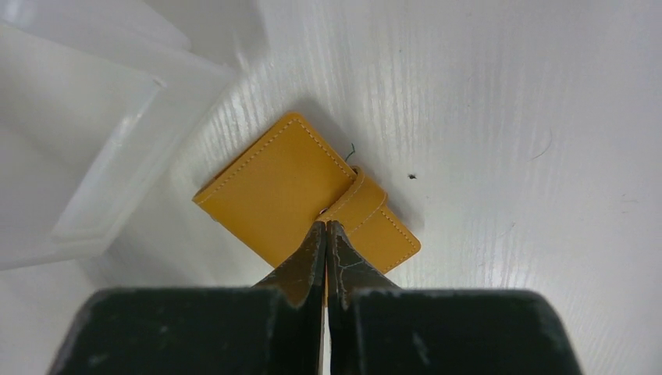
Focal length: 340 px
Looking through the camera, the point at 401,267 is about 21.4 centimeters away.
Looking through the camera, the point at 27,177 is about 18.6 centimeters away.
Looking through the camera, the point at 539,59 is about 15.3 centimeters away.
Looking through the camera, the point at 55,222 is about 16.3 centimeters away.
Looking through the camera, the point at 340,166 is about 16.6 centimeters away.
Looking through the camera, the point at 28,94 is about 16.4 centimeters away.
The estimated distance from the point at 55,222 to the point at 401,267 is 18.9 centimeters.
